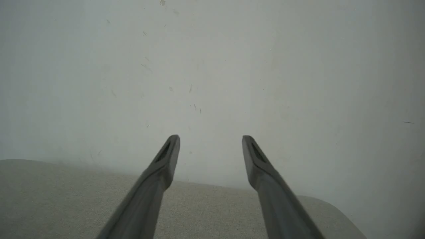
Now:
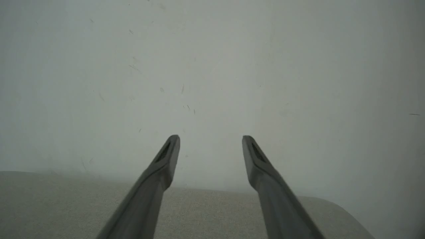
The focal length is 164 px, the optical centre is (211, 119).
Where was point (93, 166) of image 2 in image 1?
[101, 158]
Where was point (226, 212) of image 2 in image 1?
[227, 204]
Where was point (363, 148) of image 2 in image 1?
[358, 152]
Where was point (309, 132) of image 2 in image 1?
[307, 134]
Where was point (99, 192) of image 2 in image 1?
[108, 181]
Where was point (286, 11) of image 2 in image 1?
[290, 20]
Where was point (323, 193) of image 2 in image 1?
[319, 194]
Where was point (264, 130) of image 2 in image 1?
[265, 130]
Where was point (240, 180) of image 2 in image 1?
[240, 178]
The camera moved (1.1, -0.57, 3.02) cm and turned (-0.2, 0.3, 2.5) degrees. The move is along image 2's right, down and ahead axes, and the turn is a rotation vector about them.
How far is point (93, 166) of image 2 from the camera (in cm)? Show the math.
Same point in image 1: (101, 158)
Lens distortion: small
Without the rotation = (101, 158) rotated by (0.2, -0.3, -2.5) degrees = (102, 162)
Shift in x = 102 - 93 = 9 px, too small to triangulate
Depth by eye ≈ 59.6 cm
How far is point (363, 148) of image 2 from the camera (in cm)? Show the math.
Same point in image 1: (358, 152)
Lens distortion: too large to triangulate
Depth by eye ≈ 49.0 cm
